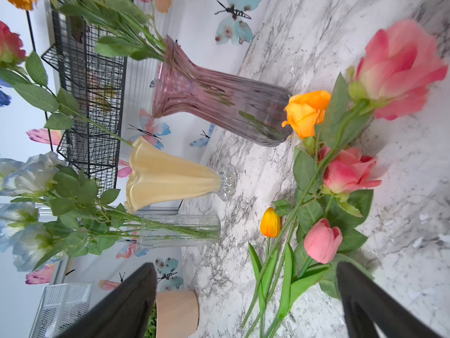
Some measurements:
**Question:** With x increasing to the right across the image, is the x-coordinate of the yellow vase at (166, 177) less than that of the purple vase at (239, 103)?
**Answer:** yes

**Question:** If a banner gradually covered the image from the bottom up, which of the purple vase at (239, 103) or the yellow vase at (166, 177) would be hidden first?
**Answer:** the yellow vase

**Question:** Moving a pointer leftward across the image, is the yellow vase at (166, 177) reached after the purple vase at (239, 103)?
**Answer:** yes

